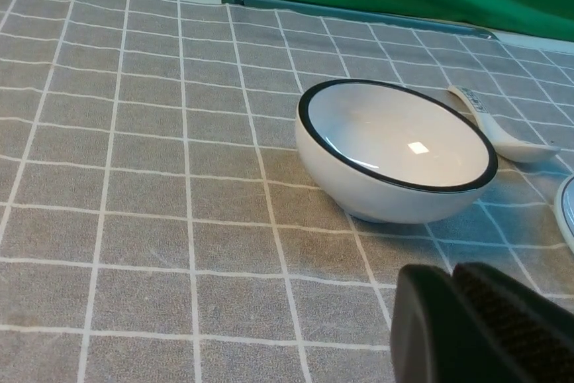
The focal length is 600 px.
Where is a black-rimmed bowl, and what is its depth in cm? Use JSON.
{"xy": [394, 150], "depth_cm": 37.6}
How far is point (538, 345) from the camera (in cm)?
8.7
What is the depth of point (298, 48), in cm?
54.3
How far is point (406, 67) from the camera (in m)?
0.545
